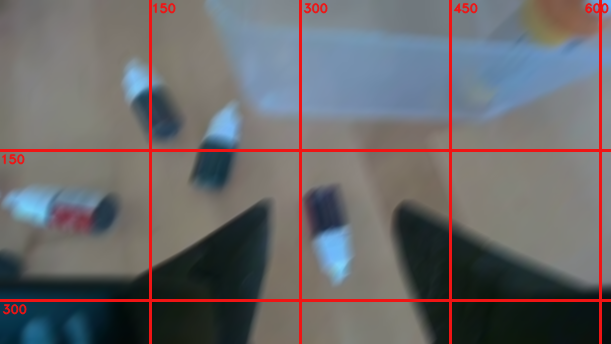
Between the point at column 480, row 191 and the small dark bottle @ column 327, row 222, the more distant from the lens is the point at column 480, row 191.
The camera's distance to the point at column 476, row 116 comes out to 20.6cm.
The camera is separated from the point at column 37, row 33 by 19.1cm.
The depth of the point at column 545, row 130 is 21.4cm.
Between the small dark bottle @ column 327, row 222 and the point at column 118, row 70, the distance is 15.8cm.
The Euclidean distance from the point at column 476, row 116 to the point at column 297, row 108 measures 12.0cm.
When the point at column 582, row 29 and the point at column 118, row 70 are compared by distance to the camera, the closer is the point at column 582, row 29.
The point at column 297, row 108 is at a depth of 19.3cm.
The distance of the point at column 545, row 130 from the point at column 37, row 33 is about 33.9cm.
